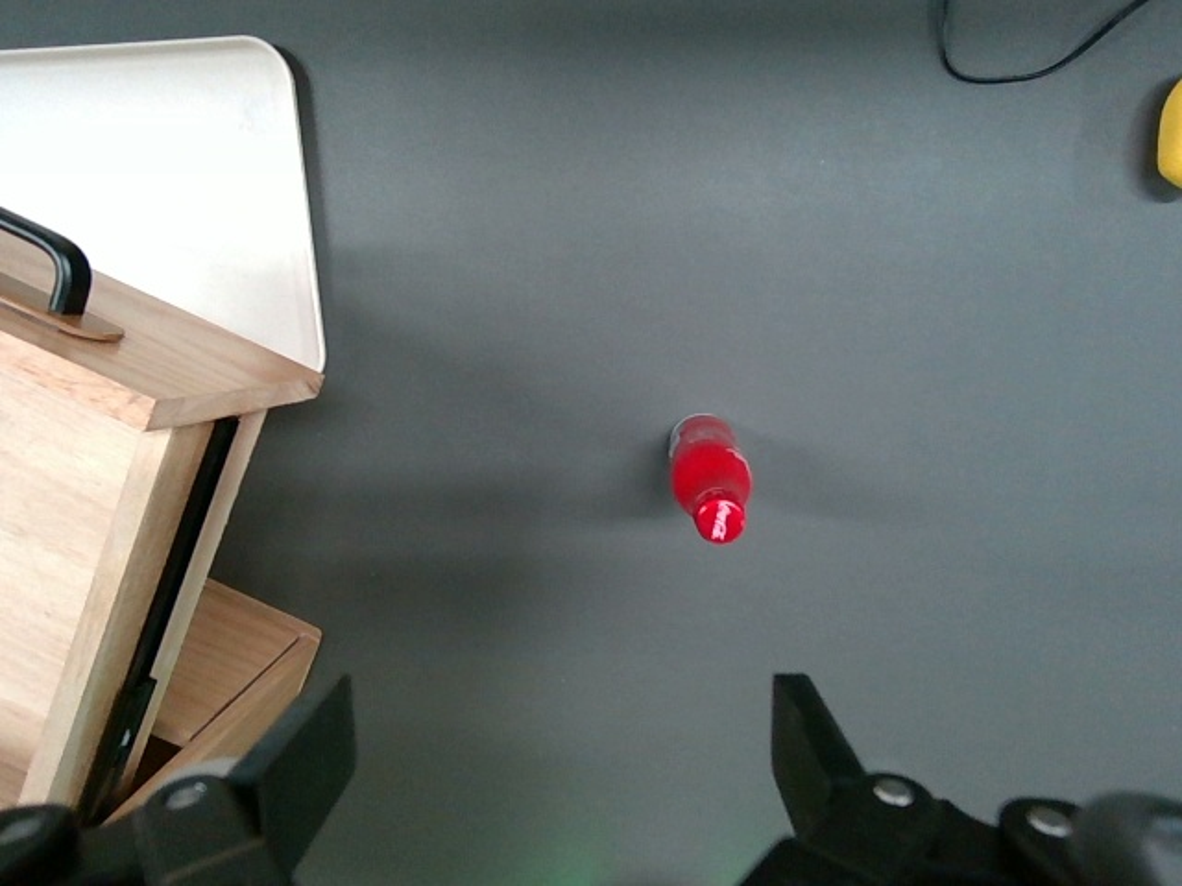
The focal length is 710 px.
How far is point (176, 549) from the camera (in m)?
0.361
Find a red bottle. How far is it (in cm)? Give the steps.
Position in the image: (711, 471)
Opposite edges: (673, 479), (750, 479)
Size in the image = 750 - 673 = 77 px
True size ≈ 4.9 cm
Depth = focal length · true size / size in the image = 710 · 4.9 / 77 = 45.2 cm
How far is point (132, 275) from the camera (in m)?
0.579
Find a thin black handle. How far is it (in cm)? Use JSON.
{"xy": [71, 287], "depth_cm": 31.2}
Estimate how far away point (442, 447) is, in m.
0.593
